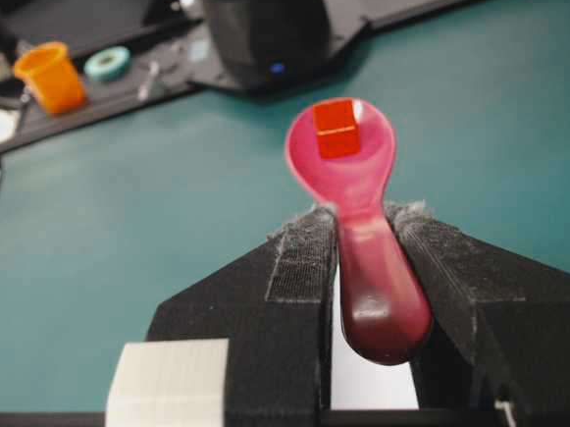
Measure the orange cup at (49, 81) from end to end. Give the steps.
Actual size ≈ 7.6 cm
Opposite edges: (35, 48), (62, 112)
Size in the image = √((62 - 35)² + (112 - 48)²) = 69 px
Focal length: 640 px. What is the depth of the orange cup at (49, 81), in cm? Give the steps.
Distance = focal length · actual size / size in the image = 640 · 7.6 / 69 = 70.5 cm
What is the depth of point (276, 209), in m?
0.516
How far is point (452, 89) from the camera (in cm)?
57.5
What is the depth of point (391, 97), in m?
0.589
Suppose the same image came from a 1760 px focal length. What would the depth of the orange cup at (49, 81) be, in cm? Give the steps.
Distance = focal length · actual size / size in the image = 1760 · 7.6 / 69 = 193.9 cm
